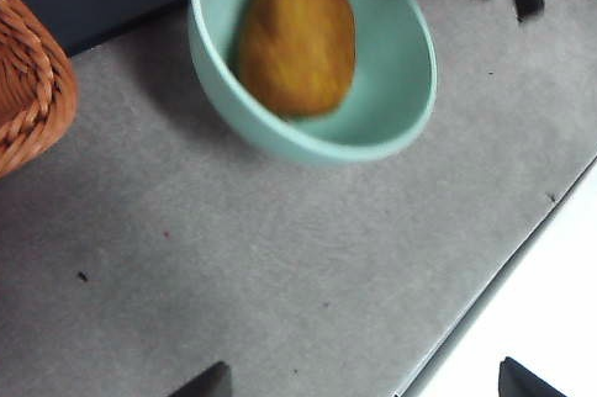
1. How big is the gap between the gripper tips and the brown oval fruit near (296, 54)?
~19.8 cm
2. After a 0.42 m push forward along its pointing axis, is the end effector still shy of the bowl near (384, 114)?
nope
